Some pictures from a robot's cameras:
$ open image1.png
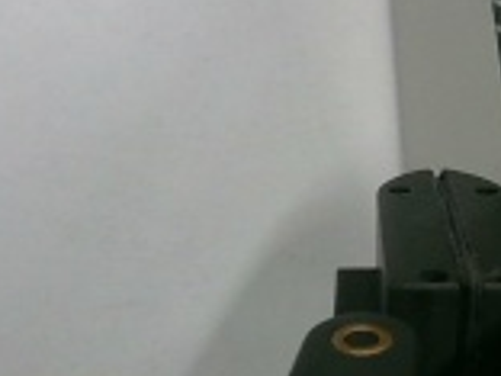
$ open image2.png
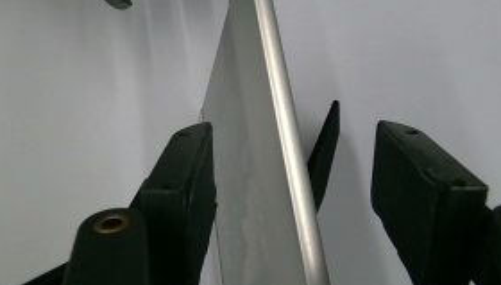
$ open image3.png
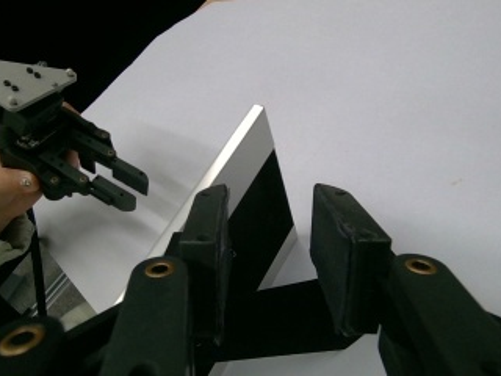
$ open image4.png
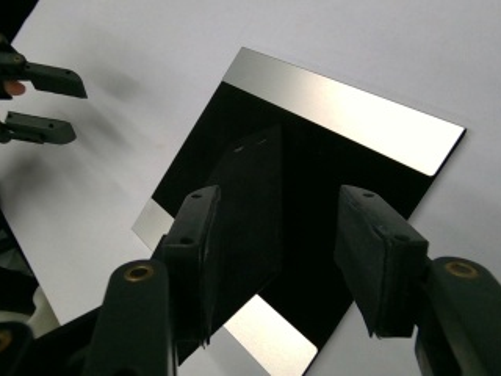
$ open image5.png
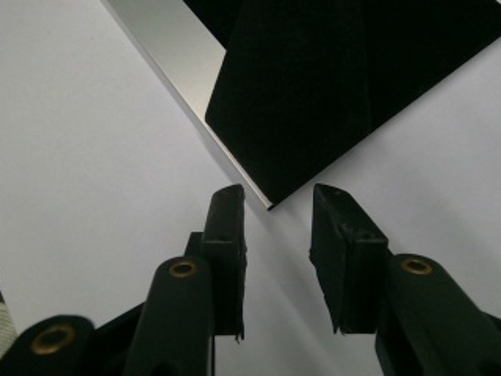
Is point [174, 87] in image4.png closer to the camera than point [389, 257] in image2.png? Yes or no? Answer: No
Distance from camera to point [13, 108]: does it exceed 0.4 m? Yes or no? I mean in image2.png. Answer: No
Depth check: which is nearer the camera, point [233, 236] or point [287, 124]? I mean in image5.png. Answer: Point [233, 236]
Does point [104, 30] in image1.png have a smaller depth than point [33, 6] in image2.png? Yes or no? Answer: Yes
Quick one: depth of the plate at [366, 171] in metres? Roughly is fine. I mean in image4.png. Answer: Approximately 0.18 m
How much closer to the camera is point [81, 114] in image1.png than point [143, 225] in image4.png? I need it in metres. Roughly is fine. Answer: 0.13 m
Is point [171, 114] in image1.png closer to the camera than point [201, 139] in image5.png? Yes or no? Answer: Yes
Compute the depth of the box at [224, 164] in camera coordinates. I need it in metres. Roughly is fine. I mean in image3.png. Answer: Approximately 0.15 m
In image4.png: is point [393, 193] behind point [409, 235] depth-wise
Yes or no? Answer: Yes
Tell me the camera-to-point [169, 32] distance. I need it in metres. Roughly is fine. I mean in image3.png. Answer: Approximately 0.65 m
